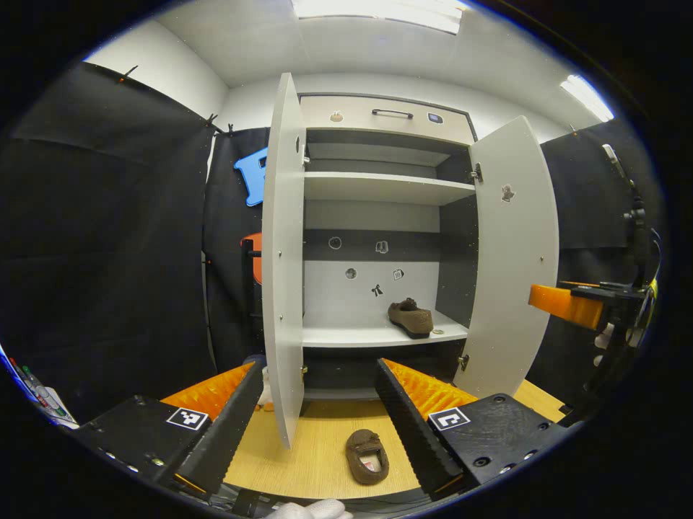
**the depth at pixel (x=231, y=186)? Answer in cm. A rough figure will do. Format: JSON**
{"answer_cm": 103}

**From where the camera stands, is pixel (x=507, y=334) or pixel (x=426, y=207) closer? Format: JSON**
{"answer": "pixel (x=507, y=334)"}

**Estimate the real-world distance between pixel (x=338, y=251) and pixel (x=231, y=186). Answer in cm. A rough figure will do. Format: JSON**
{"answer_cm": 73}

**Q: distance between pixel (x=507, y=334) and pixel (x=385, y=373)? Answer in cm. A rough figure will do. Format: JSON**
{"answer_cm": 44}

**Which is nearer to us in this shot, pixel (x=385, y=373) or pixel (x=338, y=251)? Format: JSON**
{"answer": "pixel (x=385, y=373)"}

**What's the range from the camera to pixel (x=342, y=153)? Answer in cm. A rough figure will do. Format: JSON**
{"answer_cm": 70}

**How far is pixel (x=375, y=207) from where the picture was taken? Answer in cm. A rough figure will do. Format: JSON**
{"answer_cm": 80}

